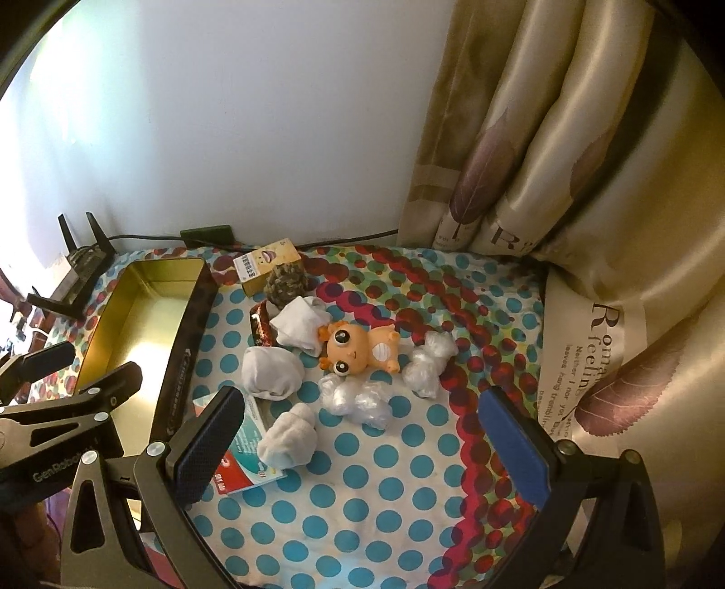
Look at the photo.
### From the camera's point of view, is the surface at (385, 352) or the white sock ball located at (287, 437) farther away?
the surface at (385, 352)

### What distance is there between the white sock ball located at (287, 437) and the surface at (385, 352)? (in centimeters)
about 12.2 centimeters

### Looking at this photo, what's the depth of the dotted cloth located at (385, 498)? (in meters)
about 0.217 meters

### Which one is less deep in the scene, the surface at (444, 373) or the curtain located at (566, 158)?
the curtain located at (566, 158)

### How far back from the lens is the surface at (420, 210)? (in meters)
about 0.358 meters

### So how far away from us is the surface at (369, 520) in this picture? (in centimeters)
about 20.4 centimeters

